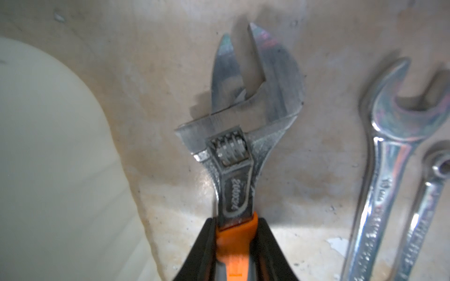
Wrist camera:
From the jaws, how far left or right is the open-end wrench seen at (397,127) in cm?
7.9 cm to the right
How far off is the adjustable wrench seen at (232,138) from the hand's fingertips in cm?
5.6 cm
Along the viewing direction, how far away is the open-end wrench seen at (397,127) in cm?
7.3 cm
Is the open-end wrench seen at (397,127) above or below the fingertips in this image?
above
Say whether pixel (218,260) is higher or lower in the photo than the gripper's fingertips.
lower
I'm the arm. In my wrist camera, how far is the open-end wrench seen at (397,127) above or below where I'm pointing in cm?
6.0 cm up
